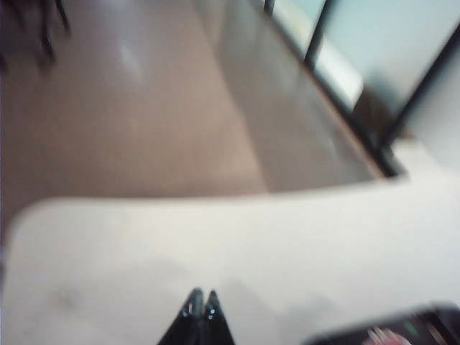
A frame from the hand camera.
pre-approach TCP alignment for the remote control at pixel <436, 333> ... right 22.1 centimetres; down 23.7 centimetres
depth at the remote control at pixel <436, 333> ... 34.7 centimetres
